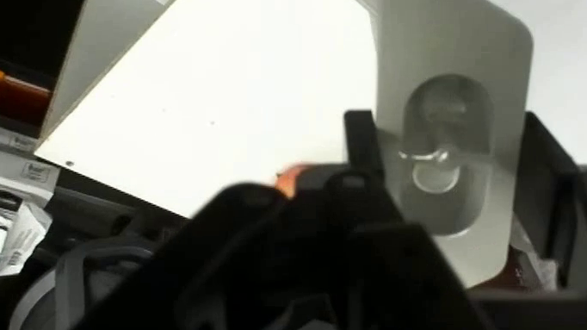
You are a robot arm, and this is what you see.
If you measured from the camera, would the tilted pale plate seen at (454, 36) or the spot at pixel (143, 19) be closer?
[A] the spot at pixel (143, 19)
[B] the tilted pale plate seen at (454, 36)
[B] the tilted pale plate seen at (454, 36)
Using depth, how far is the tilted pale plate seen at (454, 36) from the spot at pixel (388, 238)?
[A] 2.4 cm
[B] 7.4 cm
[C] 13.1 cm
[D] 4.2 cm
[B] 7.4 cm
Report the depth value at the spot at pixel (434, 269).
[A] 6.6 cm
[B] 9.3 cm
[C] 4.6 cm
[D] 3.3 cm
[B] 9.3 cm
Now determine: the spot at pixel (534, 150) or the spot at pixel (15, 77), which is farther from the camera?
[A] the spot at pixel (15, 77)
[B] the spot at pixel (534, 150)
[A] the spot at pixel (15, 77)
I want to know how far the spot at pixel (248, 160) is from the camera.
[A] 63.0 cm
[B] 7.0 cm
[C] 14.6 cm
[D] 30.3 cm
[A] 63.0 cm
Please give distance of the spot at pixel (534, 150) from the spot at pixel (15, 77).
[A] 111.9 cm
[B] 44.3 cm
[C] 27.9 cm
[D] 70.4 cm
[A] 111.9 cm
